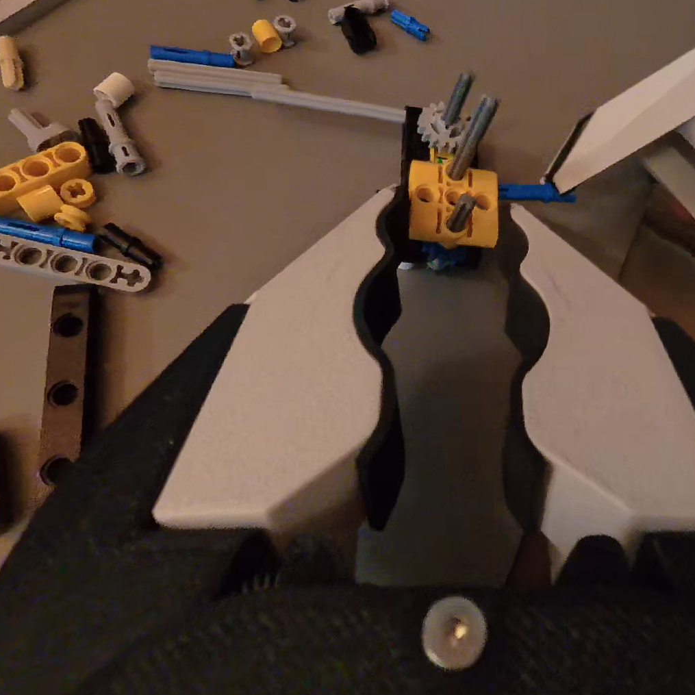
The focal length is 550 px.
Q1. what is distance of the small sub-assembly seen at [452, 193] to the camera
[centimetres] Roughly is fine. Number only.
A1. 14

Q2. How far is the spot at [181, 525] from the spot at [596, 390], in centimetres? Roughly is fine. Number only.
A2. 6

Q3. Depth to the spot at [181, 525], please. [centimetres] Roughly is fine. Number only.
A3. 7

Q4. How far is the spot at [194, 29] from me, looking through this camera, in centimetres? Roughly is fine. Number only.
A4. 18

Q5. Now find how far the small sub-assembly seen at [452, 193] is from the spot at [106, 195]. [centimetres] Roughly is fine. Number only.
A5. 10

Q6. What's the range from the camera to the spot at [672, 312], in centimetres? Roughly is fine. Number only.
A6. 18

